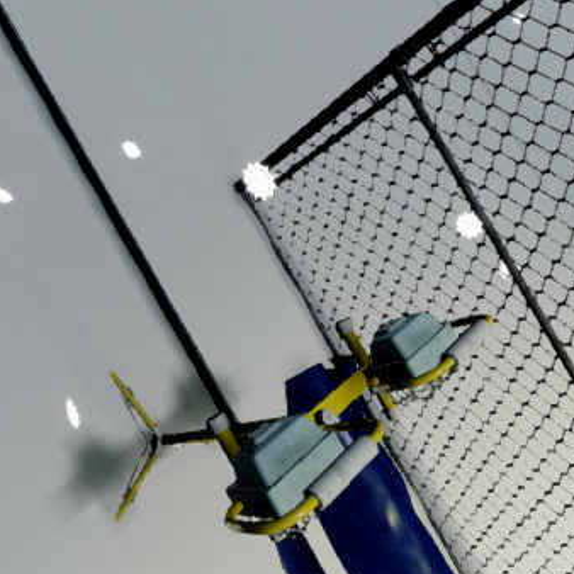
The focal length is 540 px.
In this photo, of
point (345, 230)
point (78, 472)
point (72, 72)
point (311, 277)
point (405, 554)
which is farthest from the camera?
point (345, 230)

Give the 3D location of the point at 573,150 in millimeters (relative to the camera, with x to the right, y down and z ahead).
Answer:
(3763, -1842, 8259)

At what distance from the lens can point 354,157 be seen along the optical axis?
4.80m

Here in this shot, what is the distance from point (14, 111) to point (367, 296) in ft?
9.35

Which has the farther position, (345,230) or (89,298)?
(345,230)

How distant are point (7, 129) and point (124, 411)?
1.84 m

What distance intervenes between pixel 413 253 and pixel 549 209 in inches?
101

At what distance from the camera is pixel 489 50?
7714 millimetres

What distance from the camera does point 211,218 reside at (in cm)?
367

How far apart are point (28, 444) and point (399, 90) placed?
2659 millimetres

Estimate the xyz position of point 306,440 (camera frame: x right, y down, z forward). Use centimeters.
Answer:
(5, 45, 161)

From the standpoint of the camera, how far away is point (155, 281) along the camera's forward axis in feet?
10.8

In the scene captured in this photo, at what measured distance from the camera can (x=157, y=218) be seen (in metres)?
3.39

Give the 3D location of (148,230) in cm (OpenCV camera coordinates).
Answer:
(-88, -35, 331)

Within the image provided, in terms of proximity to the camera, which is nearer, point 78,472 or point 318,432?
point 318,432

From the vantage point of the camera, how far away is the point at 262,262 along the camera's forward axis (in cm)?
381

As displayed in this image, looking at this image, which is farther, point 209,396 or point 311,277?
point 311,277

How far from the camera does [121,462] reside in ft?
9.57

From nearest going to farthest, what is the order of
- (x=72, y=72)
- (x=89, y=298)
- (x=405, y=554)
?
(x=89, y=298), (x=72, y=72), (x=405, y=554)

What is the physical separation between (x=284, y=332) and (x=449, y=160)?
1498 mm

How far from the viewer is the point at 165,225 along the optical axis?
341 cm

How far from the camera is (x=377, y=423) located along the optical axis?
5.36 ft

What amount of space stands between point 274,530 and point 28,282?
2185 millimetres
